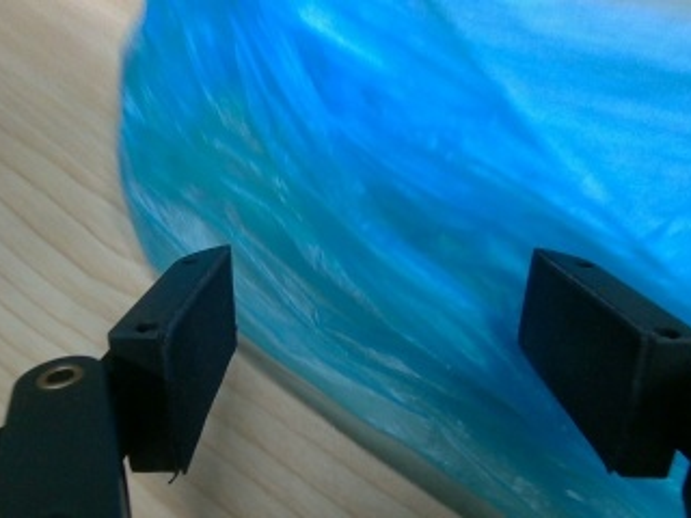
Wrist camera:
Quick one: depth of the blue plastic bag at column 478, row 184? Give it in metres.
Its depth is about 0.132 metres.
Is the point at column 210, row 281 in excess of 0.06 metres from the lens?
yes
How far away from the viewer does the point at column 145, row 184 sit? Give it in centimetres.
Its depth is about 13.4 centimetres.
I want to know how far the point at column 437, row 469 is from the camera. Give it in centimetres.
Estimated at 10.1 centimetres.
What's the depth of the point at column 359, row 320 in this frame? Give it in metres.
Maybe 0.115 metres.
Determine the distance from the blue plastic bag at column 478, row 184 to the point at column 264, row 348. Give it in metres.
My estimate is 0.073 metres.
